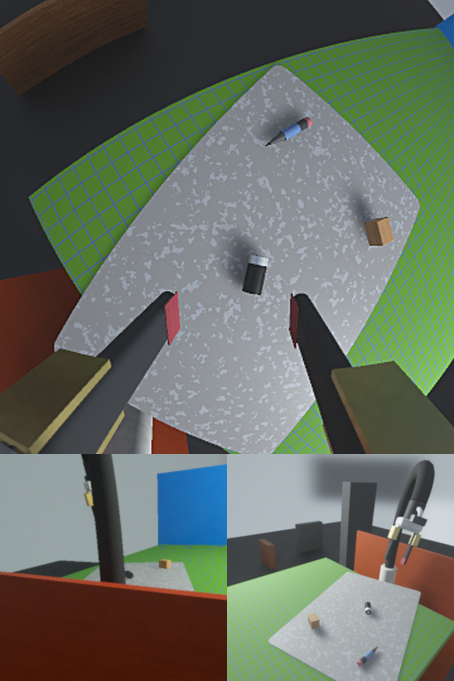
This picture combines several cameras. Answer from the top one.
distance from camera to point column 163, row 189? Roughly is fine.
35 centimetres

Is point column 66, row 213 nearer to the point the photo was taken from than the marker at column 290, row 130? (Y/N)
Y

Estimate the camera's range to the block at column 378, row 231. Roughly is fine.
37 centimetres

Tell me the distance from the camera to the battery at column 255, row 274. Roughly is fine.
34 centimetres

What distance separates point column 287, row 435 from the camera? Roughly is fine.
35 centimetres

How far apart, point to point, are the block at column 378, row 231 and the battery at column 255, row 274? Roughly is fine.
21 centimetres

